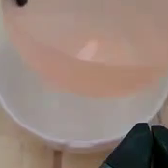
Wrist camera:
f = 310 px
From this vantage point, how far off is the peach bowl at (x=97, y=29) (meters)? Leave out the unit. 0.347
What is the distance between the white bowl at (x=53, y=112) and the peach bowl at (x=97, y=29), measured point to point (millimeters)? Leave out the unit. 107
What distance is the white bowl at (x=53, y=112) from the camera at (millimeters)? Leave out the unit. 367
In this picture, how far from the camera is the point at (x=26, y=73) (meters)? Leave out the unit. 0.360
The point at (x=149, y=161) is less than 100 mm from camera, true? Yes
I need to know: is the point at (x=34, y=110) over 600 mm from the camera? No
